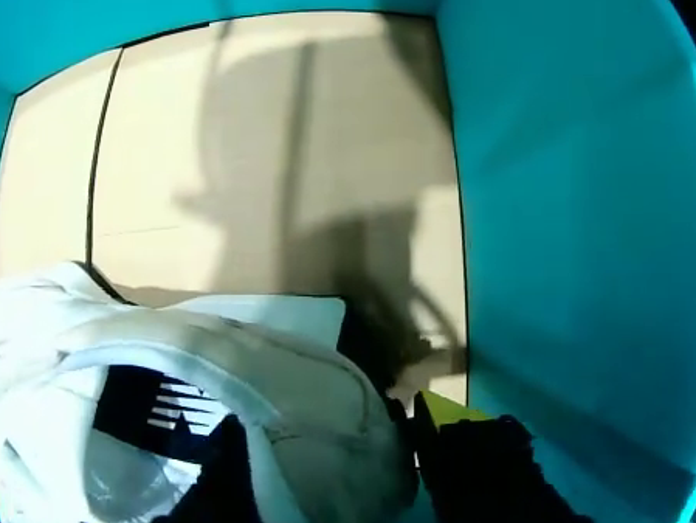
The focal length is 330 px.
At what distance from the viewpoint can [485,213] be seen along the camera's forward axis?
0.14m

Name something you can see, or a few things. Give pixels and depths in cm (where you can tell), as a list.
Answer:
- shoe (211, 351)
- shoebox (582, 211): 7.4 cm

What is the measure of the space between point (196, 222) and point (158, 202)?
27 millimetres

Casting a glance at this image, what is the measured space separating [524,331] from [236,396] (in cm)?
9.9

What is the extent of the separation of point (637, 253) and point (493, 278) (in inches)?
3.10

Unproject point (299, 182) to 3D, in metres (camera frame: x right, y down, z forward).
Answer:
(-0.024, -0.039, 0.157)

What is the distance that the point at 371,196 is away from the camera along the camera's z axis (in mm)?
159

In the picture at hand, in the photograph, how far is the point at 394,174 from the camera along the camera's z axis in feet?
0.52

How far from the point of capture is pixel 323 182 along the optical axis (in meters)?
0.16

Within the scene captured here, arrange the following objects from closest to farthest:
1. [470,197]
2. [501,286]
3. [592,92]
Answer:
1. [592,92]
2. [501,286]
3. [470,197]

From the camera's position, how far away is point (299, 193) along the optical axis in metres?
0.16

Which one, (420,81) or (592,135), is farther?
(420,81)

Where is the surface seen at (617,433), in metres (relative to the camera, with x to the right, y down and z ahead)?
(0.069, 0.045, 0.054)

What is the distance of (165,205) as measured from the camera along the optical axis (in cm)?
15.3

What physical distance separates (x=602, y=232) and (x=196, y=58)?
0.22m

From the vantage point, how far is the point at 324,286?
156 mm

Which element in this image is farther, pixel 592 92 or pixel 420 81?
pixel 420 81

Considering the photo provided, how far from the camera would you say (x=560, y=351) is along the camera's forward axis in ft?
0.28
